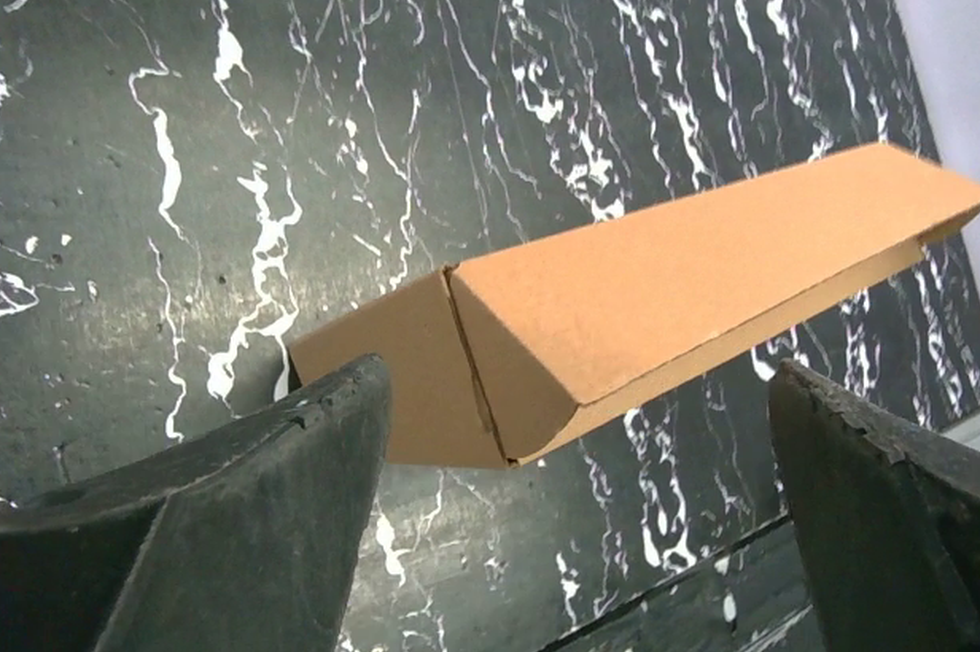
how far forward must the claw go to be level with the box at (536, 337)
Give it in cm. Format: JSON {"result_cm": 3}
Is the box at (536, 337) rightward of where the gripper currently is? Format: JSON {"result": false}
